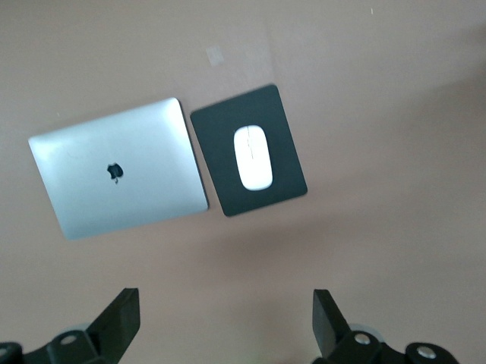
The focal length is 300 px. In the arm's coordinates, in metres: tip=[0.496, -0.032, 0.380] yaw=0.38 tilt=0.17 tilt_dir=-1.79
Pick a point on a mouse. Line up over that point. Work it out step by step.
Mouse: pixel (254, 158)
Spot straight below the gripper: (259, 173)
Offset right in the image: about -0.008 m
Offset up in the image: about 0.027 m
Image right, in the arm's axes = (cos(yaw), sin(yaw)) = (cos(0.38), sin(0.38)) = (0.929, 0.371)
Image up, in the arm's axes = (-sin(yaw), cos(yaw)) = (-0.371, 0.929)
Move = offset right * image right + offset up * image up = -0.008 * (0.929, 0.371) + 0.027 * (-0.371, 0.929) = (-0.017, 0.022) m
Goal = tip + move = (0.496, -0.032) + (-0.017, 0.022) = (0.479, -0.010) m
Length of the move = sqrt((-0.017)^2 + 0.022^2) = 0.028 m
Lined up to begin with (within 0.02 m)? 0.028 >= 0.02, so no
